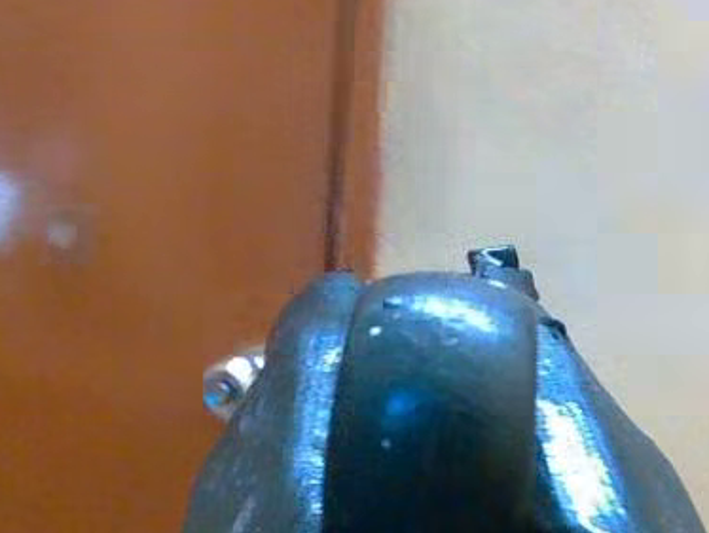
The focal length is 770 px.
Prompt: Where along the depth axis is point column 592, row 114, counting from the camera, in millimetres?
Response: 605 mm

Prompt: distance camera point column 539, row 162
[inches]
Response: 24.4 in

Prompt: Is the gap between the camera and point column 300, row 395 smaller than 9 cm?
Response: yes

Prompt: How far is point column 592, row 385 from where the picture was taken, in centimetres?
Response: 7.2 cm

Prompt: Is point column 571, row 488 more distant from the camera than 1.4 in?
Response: yes

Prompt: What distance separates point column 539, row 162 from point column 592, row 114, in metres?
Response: 0.054 m

